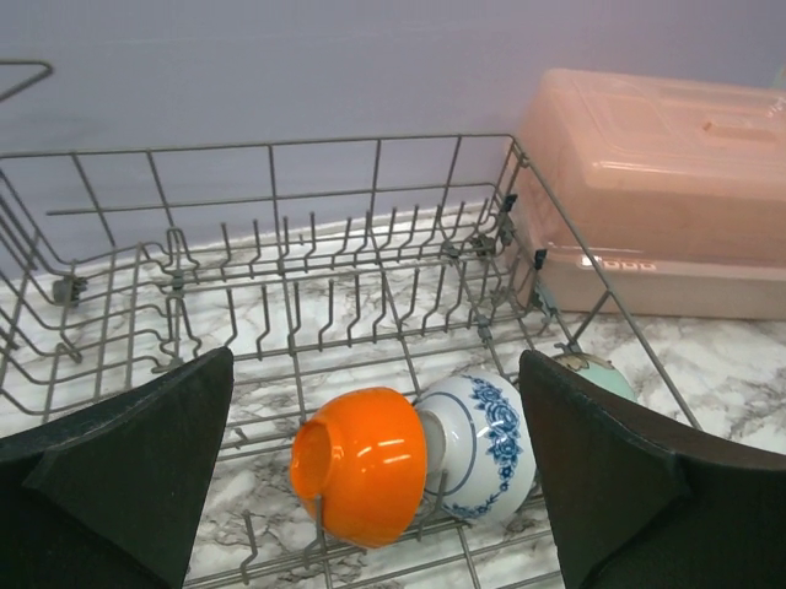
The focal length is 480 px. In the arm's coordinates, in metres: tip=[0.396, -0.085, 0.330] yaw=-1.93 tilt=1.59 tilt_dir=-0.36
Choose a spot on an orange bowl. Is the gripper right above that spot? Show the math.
Orange bowl: pixel (359, 453)
Where the gripper would land: (347, 580)
Error right in the image: about 0.002 m
Error up in the image: about 0.050 m
Image right, in the arm's axes = (cos(yaw), sin(yaw)) = (cos(-1.93), sin(-1.93)) = (-0.352, -0.936)
Image up, in the arm's axes = (-sin(yaw), cos(yaw)) = (0.936, -0.352)
Move = error right * image right + error up * image up = 0.002 * (-0.352, -0.936) + 0.050 * (0.936, -0.352) = (0.046, -0.019) m
Goal = tip + move = (0.396, -0.085) + (0.046, -0.019) = (0.442, -0.104) m
Length of the move = sqrt(0.046^2 + (-0.019)^2) = 0.050 m
Lined up (within 0.02 m)? 0.050 >= 0.02, so no
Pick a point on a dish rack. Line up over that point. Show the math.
Dish rack: pixel (397, 295)
Where the gripper would land: (347, 580)
Error right in the image: about 0.041 m
Error up in the image: about 0.302 m
Image right, in the arm's axes = (cos(yaw), sin(yaw)) = (cos(-1.93), sin(-1.93)) = (-0.352, -0.936)
Image up, in the arm's axes = (-sin(yaw), cos(yaw)) = (0.936, -0.352)
Move = error right * image right + error up * image up = 0.041 * (-0.352, -0.936) + 0.302 * (0.936, -0.352) = (0.268, -0.145) m
Goal = tip + move = (0.396, -0.085) + (0.268, -0.145) = (0.664, -0.230) m
Length of the move = sqrt(0.268^2 + (-0.145)^2) = 0.305 m
Lined up already (within 0.02 m)? 0.305 >= 0.02, so no
